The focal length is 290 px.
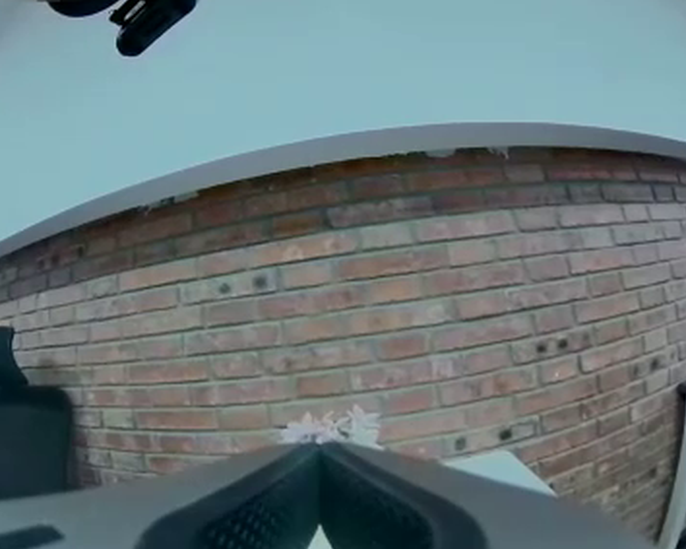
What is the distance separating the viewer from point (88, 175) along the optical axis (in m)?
0.52

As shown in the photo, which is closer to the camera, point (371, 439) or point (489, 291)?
point (371, 439)

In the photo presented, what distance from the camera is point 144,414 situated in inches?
23.01

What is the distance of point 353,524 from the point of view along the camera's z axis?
0.250 feet

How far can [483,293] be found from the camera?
2.029ft

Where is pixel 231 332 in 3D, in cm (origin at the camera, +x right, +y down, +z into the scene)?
(-24.8, 12.9, 61.2)

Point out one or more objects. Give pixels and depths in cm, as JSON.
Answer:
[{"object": "brick wall", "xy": [464, 309], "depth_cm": 61.4}]

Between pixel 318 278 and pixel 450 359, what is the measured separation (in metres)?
0.33

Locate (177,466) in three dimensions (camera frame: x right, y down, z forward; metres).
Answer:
(-0.403, 0.473, 0.565)

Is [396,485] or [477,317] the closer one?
[396,485]

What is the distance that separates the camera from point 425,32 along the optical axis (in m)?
0.56

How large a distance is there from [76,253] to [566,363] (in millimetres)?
1325

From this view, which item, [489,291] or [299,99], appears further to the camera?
[489,291]

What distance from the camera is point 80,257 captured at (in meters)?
0.64

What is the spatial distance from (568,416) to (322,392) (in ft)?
1.97

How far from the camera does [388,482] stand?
7.2cm

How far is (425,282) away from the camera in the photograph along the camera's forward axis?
2.046 ft

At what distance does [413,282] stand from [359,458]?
0.56 m
